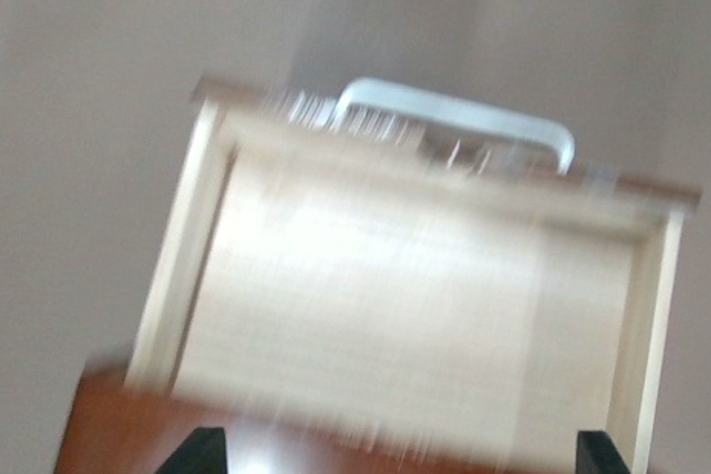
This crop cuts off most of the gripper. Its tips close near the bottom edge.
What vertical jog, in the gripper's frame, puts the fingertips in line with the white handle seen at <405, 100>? 15.1 centimeters up
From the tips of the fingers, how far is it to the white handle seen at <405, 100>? 41.0 centimeters
